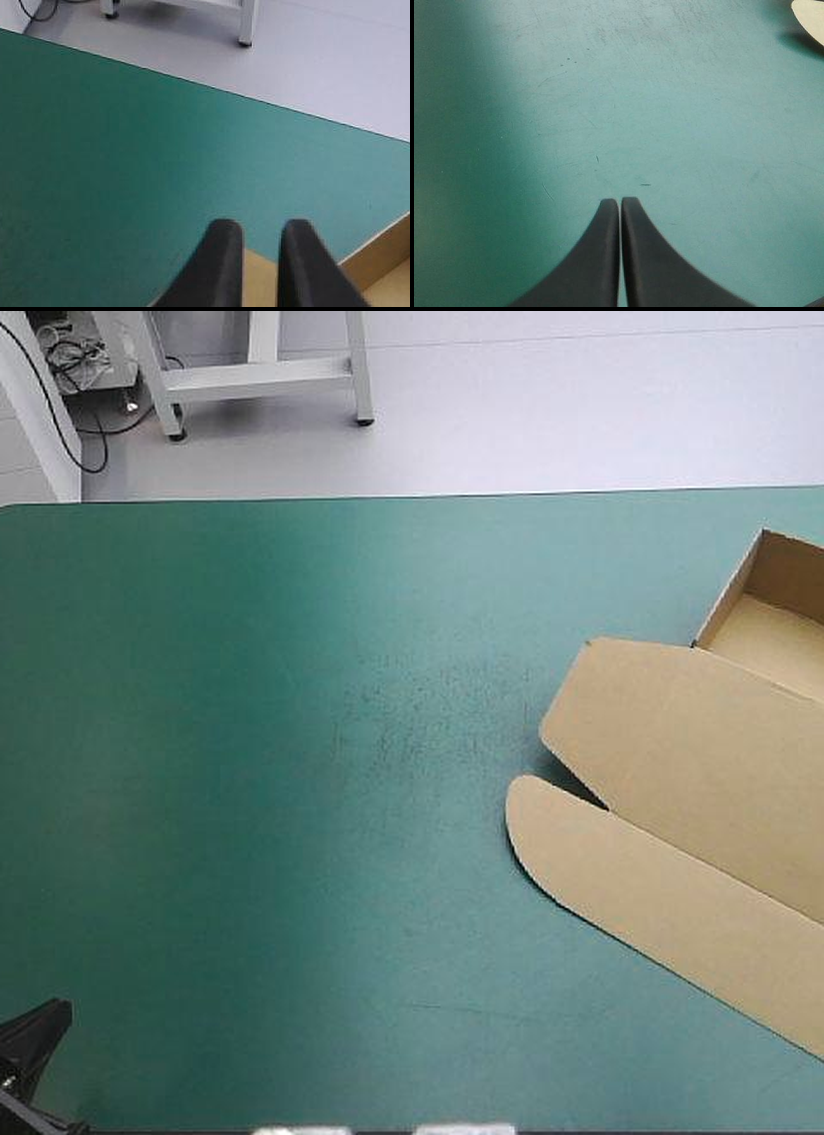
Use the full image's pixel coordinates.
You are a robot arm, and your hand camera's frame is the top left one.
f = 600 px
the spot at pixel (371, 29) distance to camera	223.6 cm
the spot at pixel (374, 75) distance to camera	203.0 cm
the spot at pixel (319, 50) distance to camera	212.3 cm
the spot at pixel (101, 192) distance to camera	73.8 cm
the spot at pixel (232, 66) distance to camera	202.8 cm
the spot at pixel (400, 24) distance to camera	226.8 cm
